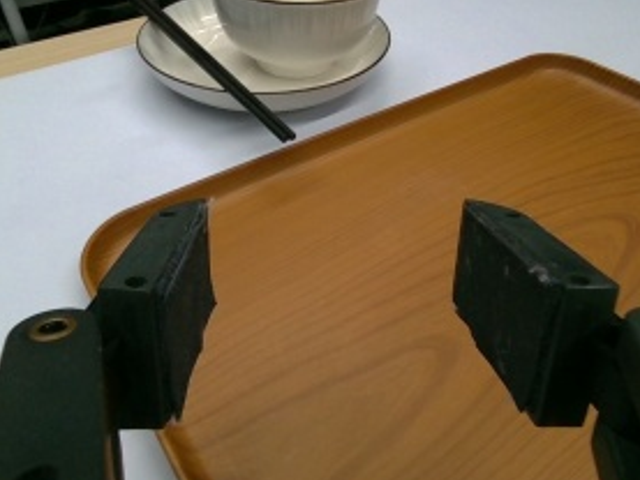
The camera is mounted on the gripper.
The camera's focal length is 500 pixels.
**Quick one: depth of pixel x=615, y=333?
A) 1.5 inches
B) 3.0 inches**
B)

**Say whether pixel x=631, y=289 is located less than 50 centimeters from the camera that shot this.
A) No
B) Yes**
B)

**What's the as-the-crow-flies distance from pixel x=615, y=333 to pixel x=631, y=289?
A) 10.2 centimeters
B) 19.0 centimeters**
B)

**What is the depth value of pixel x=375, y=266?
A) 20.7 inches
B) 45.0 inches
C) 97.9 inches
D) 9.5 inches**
D)

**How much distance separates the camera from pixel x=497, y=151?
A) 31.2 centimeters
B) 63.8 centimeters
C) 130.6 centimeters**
A)

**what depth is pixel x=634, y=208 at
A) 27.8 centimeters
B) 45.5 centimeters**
A)

